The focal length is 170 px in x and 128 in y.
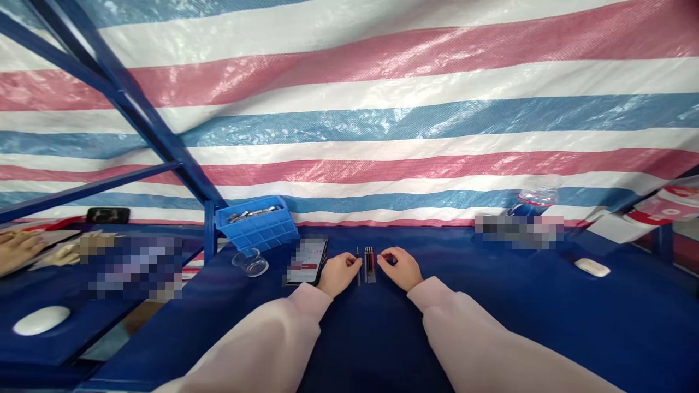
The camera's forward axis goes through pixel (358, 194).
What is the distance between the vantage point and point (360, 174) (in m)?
0.402

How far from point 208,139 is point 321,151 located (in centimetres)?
25.3

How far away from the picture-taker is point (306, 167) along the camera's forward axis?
42.6 centimetres

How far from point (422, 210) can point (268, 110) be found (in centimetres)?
49.4

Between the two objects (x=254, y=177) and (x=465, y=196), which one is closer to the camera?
(x=254, y=177)

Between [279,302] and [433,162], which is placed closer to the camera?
[279,302]

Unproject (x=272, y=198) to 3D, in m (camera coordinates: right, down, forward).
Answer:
(-0.237, 0.015, 0.480)

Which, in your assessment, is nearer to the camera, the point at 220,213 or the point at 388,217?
the point at 220,213

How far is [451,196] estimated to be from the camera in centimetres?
48.1

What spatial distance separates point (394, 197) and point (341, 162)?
19.4 centimetres

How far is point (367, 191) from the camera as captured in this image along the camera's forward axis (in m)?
0.449

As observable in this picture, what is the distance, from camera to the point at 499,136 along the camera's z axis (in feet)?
1.148

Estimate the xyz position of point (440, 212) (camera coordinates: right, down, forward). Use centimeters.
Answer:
(24.2, 7.1, 51.8)

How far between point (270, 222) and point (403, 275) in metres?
0.338

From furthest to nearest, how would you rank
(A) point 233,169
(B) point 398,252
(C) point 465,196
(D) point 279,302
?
1. (C) point 465,196
2. (A) point 233,169
3. (B) point 398,252
4. (D) point 279,302

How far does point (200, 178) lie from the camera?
0.435 m

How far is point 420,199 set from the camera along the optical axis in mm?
488

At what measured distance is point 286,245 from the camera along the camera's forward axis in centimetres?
51.8

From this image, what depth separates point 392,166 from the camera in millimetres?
389

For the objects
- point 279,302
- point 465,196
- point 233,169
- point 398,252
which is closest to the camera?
point 279,302

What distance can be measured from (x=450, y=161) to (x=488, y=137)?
8.6cm

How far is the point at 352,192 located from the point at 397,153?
0.544ft

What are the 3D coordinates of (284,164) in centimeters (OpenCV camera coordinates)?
(-18.1, -9.7, 42.2)
